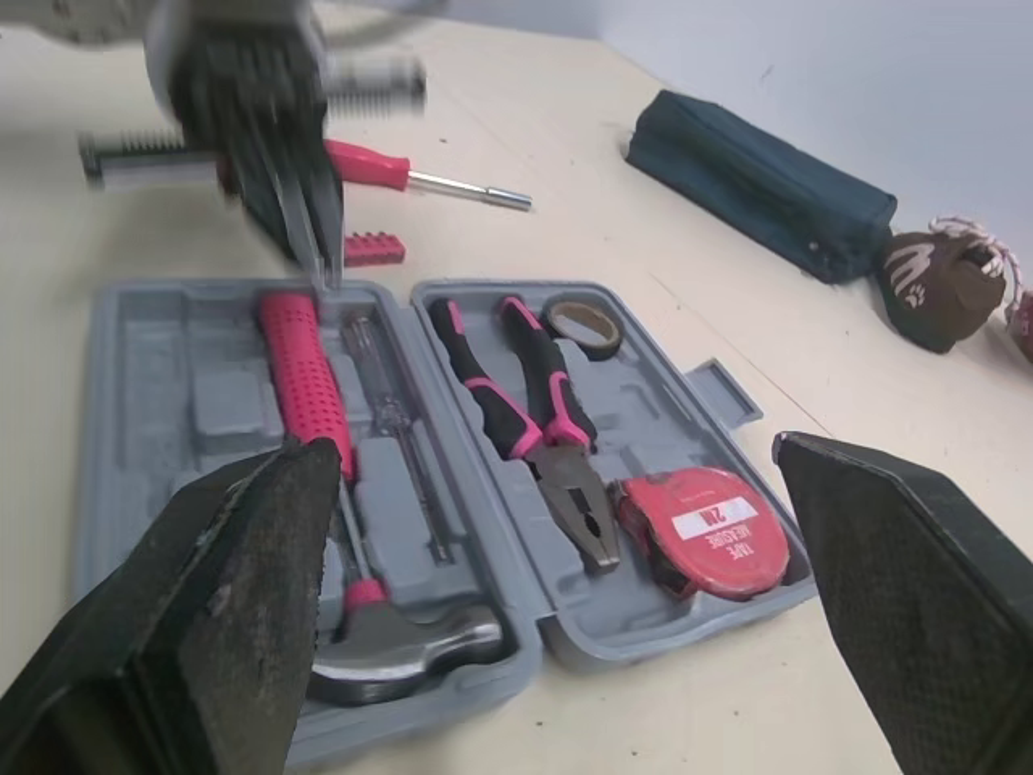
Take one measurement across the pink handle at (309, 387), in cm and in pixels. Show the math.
Real size ~ 2.1 cm
Endpoints: (278, 396), (335, 381)
Size in the image = sqrt((335 - 278)**2 + (396 - 381)**2) = 59 px
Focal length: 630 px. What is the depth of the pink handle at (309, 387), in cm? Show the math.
Depth = focal length * real size / size in the image = 630 * 2.1 / 59 = 22.4 cm
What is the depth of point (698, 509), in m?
0.234
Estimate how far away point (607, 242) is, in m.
0.437
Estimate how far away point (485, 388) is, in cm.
26.0
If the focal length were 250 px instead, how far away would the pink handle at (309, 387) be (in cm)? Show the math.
Depth = focal length * real size / size in the image = 250 * 2.1 / 59 = 8.9 cm
